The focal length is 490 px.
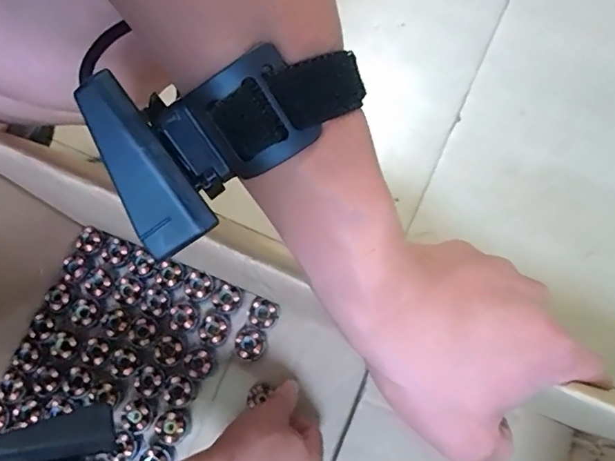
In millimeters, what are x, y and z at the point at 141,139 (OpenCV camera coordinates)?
(-60, -33, 178)

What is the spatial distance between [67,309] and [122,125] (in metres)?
0.358

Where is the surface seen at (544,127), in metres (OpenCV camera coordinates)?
(0.286, -0.125, 0.602)

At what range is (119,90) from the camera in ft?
0.575

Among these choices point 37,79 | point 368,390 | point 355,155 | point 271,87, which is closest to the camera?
point 271,87

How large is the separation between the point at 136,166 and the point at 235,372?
1.081 feet

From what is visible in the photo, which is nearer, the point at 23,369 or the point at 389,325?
the point at 389,325

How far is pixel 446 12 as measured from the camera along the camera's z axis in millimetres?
543

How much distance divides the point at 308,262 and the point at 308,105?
66mm

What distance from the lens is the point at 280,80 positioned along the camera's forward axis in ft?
0.513

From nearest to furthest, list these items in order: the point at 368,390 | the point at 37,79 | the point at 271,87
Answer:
the point at 271,87
the point at 37,79
the point at 368,390

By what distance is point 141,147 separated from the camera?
178 millimetres

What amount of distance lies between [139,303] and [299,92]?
367mm

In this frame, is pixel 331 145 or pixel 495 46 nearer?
pixel 331 145

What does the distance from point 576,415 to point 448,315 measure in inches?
12.64

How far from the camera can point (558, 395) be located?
1.430ft

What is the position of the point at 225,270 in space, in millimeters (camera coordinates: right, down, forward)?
(-87, 43, 517)

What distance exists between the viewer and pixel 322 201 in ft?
0.569

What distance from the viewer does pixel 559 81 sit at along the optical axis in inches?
23.25

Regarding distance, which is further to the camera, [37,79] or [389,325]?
[37,79]

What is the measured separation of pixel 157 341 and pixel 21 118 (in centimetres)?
23.2

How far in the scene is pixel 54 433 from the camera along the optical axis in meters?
0.283

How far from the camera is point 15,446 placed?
0.883ft
